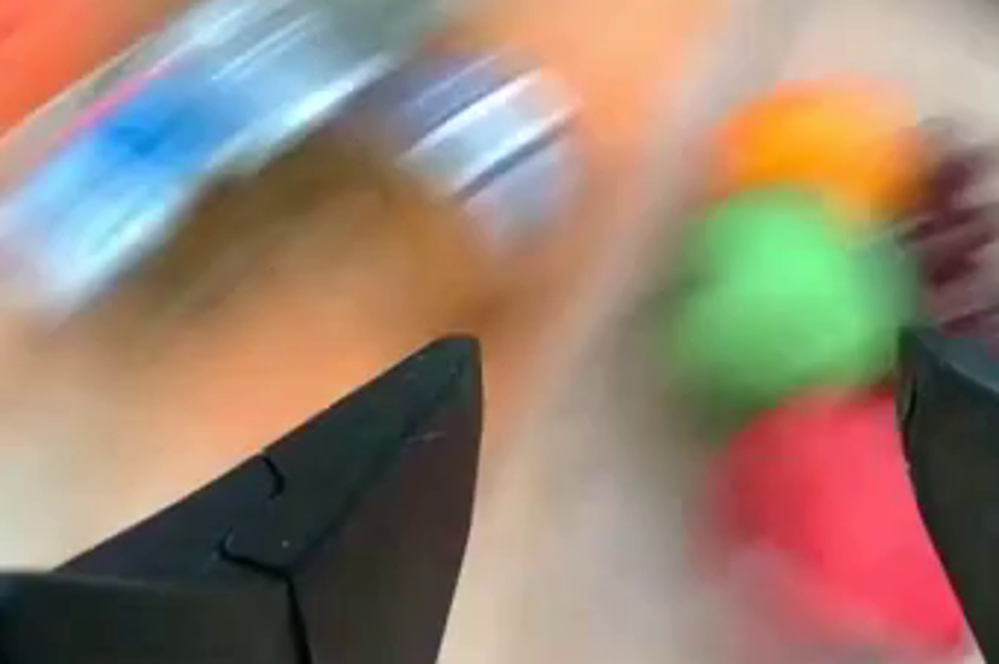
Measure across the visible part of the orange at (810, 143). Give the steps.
True size ≈ 8.2 cm
Edge pixels: (723, 126), (922, 165)
Apparent size = √((922 − 723)² + (165 − 126)²) = 203 px
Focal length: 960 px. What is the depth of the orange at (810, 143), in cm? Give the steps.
Distance from the camera = focal length × true size / apparent size = 960 × 8.2 / 203 = 38.8 cm
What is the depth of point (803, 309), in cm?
30.5
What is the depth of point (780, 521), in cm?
26.6
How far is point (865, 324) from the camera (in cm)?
31.4
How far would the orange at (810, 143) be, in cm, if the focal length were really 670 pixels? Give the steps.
Distance from the camera = focal length × true size / apparent size = 670 × 8.2 / 203 = 27.1 cm
